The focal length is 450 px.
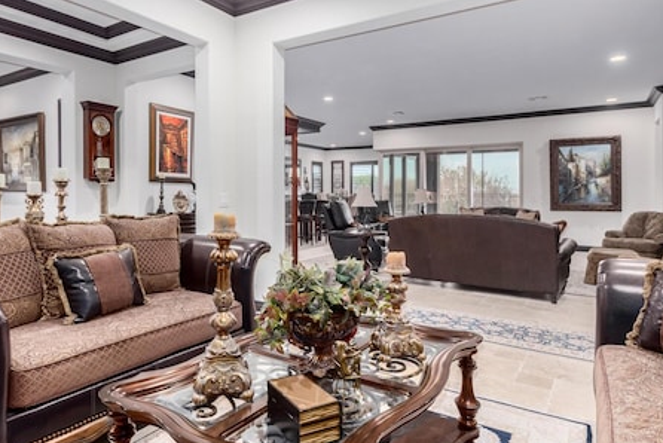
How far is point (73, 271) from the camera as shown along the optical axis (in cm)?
219

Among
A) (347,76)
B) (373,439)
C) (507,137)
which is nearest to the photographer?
(373,439)

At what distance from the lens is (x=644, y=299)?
6.68ft

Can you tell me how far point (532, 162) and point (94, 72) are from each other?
8139 mm

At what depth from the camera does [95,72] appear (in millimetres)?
4941

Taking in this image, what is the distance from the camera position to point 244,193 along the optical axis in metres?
4.12

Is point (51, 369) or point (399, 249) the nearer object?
point (51, 369)

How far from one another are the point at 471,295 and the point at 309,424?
420 cm

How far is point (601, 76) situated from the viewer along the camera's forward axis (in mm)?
6609

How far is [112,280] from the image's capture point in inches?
90.3

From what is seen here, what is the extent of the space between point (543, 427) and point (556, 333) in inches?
66.5

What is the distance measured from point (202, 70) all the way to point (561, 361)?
355 centimetres

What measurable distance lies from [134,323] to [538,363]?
2.54 meters

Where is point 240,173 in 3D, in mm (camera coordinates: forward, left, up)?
(4144, 865, 457)

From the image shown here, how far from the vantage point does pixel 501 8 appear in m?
4.11

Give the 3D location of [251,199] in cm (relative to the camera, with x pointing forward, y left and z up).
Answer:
(410, 74, 20)

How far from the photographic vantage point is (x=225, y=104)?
13.1 feet

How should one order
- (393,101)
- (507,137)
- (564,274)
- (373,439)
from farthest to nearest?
1. (507,137)
2. (393,101)
3. (564,274)
4. (373,439)

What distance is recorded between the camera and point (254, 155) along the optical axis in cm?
406

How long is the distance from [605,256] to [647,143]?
4.33 meters

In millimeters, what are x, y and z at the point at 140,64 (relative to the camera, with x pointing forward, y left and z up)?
(4888, 2181, 1787)

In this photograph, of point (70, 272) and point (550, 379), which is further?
point (550, 379)

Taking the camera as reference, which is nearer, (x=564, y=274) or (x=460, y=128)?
(x=564, y=274)
